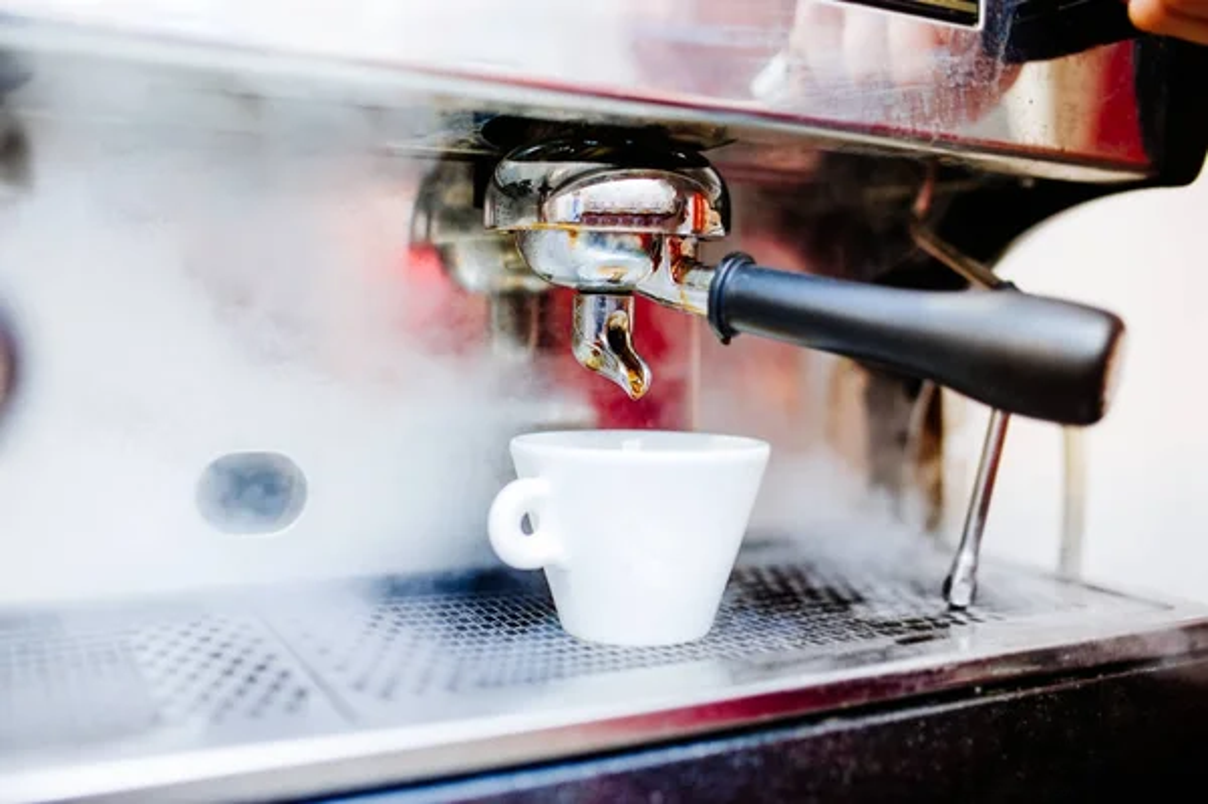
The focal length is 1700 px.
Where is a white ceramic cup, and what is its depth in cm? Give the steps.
Position in the image: (631, 526)
Edge pixels: (490, 528), (745, 526)
Apparent span = sqrt((745 - 490)^2 + (528 - 526)^2) = 255 px
True span: about 7.0 cm
Depth = focal length * true span / apparent span = 1700 * 7.0 / 255 = 46.7 cm
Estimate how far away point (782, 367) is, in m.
0.614
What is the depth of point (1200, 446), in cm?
61.1
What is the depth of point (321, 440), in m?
0.525
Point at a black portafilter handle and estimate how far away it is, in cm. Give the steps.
Position in the image: (935, 335)
Edge pixels: (709, 291), (1112, 371)
Apparent span = sqrt((1112 - 709)^2 + (371 - 291)^2) = 411 px
True span: about 9.6 cm
Depth = focal length * true span / apparent span = 1700 * 9.6 / 411 = 39.7 cm
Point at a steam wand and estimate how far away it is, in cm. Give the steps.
Position in the image: (995, 428)
Edge pixels: (931, 174), (971, 601)
Apparent span = sqrt((971 - 931)^2 + (601 - 174)^2) = 429 px
True span: about 13.9 cm
Depth = focal length * true span / apparent span = 1700 * 13.9 / 429 = 55.1 cm
